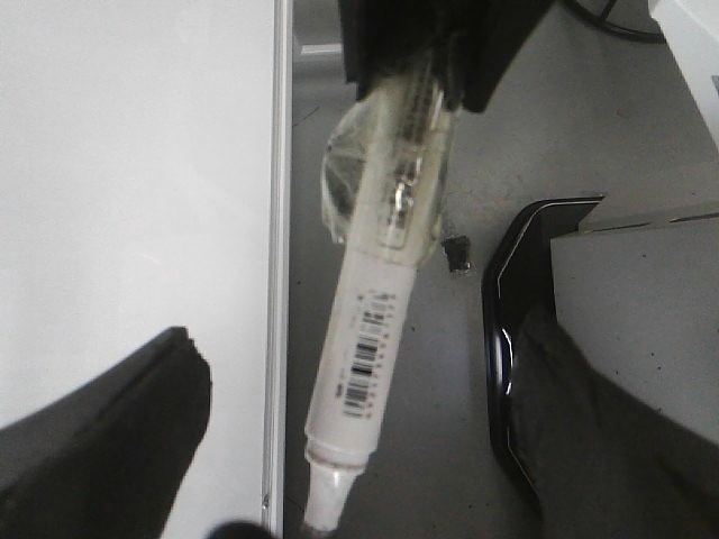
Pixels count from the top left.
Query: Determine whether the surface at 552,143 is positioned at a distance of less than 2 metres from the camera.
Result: yes
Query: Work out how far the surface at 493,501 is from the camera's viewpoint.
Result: approx. 0.999 metres
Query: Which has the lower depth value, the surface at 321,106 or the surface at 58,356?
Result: the surface at 58,356
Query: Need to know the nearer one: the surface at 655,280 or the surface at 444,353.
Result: the surface at 655,280
